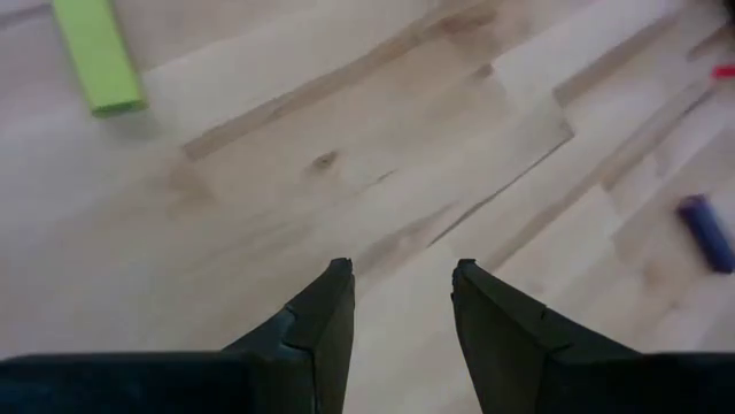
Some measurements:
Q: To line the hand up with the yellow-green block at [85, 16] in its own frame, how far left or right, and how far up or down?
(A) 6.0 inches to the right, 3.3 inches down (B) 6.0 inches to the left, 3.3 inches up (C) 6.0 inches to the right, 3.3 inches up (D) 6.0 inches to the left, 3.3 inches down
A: (B) 6.0 inches to the left, 3.3 inches up
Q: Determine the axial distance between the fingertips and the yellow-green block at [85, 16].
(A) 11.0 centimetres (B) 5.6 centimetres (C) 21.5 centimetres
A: (A) 11.0 centimetres
